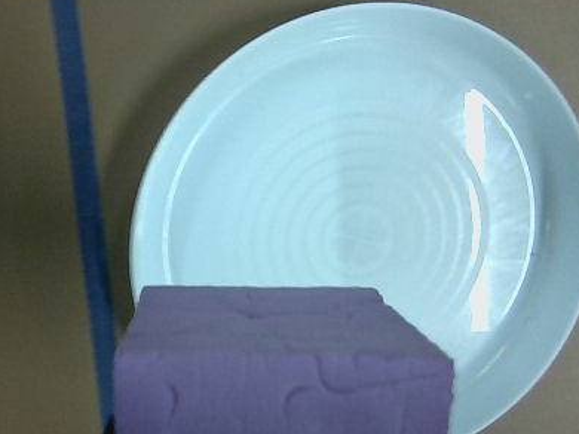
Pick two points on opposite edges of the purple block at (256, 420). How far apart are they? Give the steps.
Real size ≈ 5.9 cm
Edges: (116, 420), (447, 420)
Size in pixels = 447 − 116 = 331 px
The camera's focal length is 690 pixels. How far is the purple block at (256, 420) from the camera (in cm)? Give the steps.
Depth = focal length × real size / size in pixels = 690 × 5.9 / 331 = 12.3 cm
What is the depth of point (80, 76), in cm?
26.4
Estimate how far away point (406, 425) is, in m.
0.122
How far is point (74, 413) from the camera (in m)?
0.289
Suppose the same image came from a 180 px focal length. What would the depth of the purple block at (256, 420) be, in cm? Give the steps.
Depth = focal length × real size / size in pixels = 180 × 5.9 / 331 = 3.2 cm
